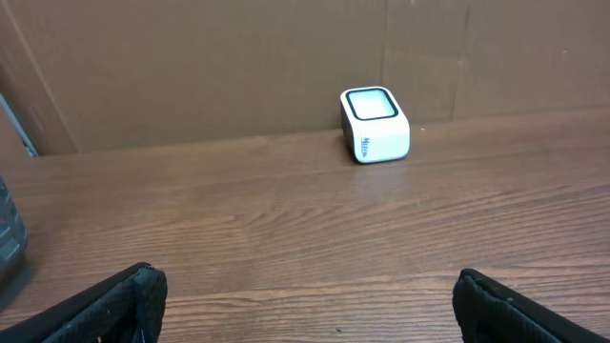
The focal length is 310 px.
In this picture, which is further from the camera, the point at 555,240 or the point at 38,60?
the point at 38,60

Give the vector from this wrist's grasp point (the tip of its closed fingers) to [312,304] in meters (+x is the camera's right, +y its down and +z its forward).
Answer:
(0.006, 0.085, 0.183)

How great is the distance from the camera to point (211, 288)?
0.992 feet

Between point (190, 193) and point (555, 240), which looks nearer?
point (555, 240)

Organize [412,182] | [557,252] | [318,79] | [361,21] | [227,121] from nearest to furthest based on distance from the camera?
1. [557,252]
2. [412,182]
3. [361,21]
4. [318,79]
5. [227,121]

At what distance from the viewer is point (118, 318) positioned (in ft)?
0.255

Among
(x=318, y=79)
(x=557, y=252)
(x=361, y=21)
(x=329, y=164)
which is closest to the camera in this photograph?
(x=557, y=252)

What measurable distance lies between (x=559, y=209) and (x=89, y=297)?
1.497 ft

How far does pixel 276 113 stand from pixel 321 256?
0.367 meters

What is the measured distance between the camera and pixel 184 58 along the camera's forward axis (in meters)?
0.563

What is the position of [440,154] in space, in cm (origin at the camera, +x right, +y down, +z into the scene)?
(21.4, -2.8, 49.3)

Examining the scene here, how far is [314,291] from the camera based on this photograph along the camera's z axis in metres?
0.291

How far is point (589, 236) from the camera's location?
0.321m

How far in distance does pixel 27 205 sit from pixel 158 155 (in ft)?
0.655

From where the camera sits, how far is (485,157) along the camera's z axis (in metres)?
0.477

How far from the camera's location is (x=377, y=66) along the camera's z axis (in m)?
0.573

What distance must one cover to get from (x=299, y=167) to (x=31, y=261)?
355mm

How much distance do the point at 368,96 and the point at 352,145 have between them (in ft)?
0.299

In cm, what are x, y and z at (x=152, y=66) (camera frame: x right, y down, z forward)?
(-28.7, -19.7, 57.0)

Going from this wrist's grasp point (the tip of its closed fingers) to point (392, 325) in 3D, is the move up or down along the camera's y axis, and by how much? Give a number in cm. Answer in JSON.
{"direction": "down", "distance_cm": 9.4}

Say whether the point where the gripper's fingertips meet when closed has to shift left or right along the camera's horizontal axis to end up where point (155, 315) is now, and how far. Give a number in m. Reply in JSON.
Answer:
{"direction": "left", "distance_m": 0.046}

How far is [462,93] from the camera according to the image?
604 millimetres

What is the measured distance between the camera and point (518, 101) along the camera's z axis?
61.4 cm

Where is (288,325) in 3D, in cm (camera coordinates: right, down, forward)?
(-1.6, 13.1, 26.3)

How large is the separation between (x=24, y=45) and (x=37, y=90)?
8.2 cm

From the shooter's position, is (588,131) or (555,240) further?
(588,131)

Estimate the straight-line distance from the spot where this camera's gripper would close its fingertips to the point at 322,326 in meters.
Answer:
0.191
